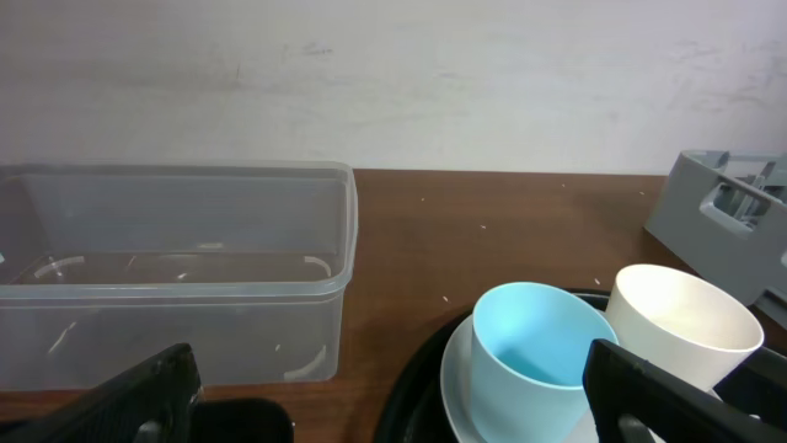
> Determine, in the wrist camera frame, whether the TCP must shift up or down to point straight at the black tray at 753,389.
Camera frame says down.
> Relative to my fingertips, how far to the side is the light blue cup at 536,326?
Probably 9 cm to the right.
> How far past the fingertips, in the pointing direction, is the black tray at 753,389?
14 cm or so.
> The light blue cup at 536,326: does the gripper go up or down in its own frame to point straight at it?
The gripper should go down.
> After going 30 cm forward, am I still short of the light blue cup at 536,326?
no
